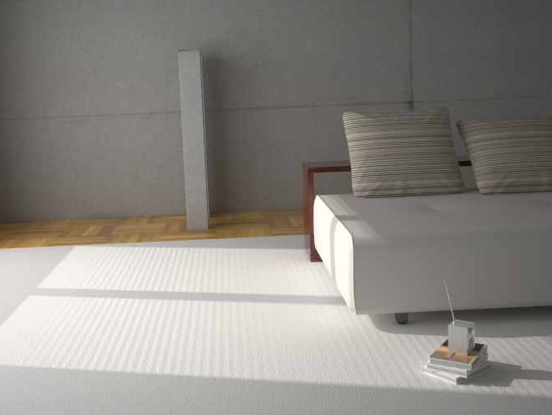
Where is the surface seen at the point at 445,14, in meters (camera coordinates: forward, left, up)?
(7.70, -1.77, 2.02)

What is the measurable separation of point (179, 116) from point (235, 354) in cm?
439

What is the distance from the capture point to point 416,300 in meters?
3.99

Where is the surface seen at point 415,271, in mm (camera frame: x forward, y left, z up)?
(3967, -744, -341)

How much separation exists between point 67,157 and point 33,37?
128cm

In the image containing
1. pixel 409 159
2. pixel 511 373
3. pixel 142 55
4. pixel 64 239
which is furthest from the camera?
pixel 142 55

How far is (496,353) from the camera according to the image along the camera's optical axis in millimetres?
3649

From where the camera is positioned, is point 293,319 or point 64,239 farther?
point 64,239

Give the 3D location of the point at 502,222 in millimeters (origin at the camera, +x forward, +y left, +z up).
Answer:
(4170, -1266, -84)

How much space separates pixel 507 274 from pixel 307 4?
4446mm

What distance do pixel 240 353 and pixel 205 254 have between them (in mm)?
2258

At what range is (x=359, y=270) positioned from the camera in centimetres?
394

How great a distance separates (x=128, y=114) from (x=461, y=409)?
545 cm

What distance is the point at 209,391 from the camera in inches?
129

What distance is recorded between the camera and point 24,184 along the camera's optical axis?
7684mm

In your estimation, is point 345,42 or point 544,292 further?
point 345,42

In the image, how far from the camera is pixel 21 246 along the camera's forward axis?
6.44 m

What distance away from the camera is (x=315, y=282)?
197 inches

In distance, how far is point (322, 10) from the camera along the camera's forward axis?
7608mm

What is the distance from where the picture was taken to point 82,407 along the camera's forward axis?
314cm

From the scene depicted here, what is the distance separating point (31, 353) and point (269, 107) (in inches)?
177

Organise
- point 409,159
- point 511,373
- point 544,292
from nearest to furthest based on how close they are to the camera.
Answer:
point 511,373
point 544,292
point 409,159

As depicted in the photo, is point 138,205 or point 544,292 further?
point 138,205
